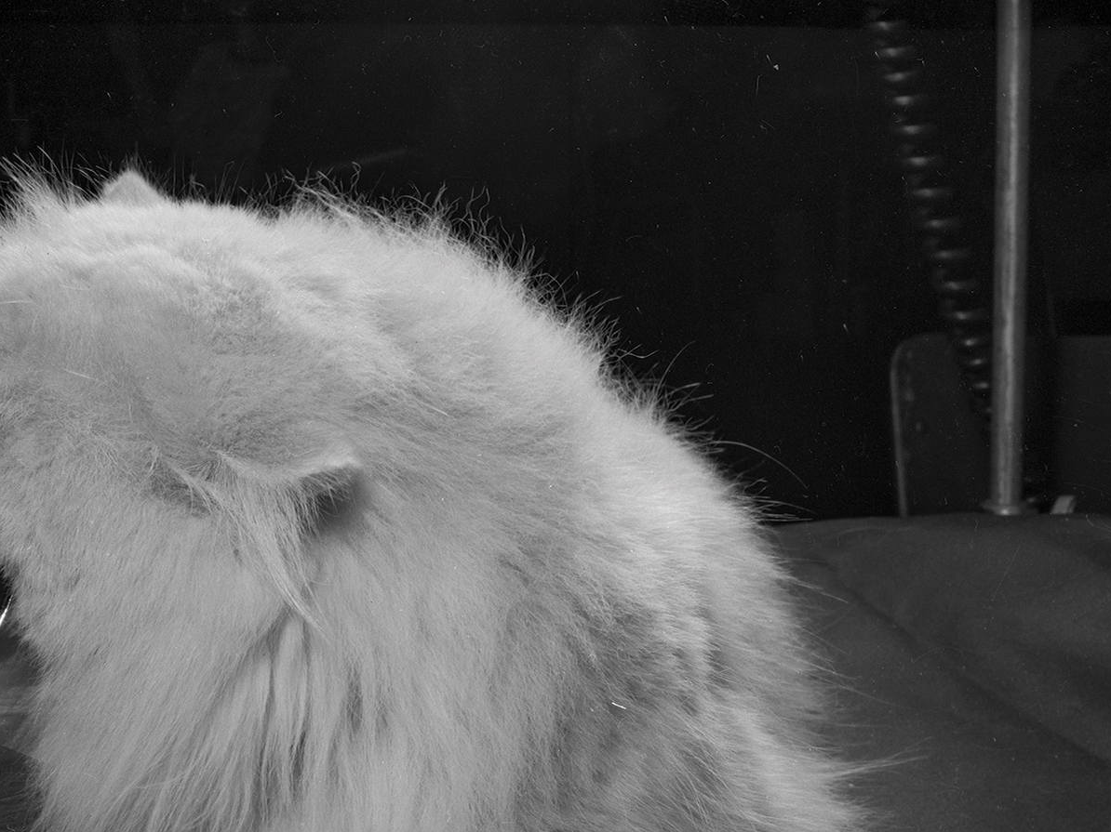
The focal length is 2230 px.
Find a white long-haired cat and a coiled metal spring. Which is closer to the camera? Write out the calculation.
White long-haired cat: at (354, 616), depth ≈ 86.0 cm
Coiled metal spring: at (934, 208), depth ≈ 144.4 cm
Compare the depths: 86.0 < 144.4
Closer: white long-haired cat
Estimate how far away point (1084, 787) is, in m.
1.14
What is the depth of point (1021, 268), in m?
1.43
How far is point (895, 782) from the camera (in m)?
1.17
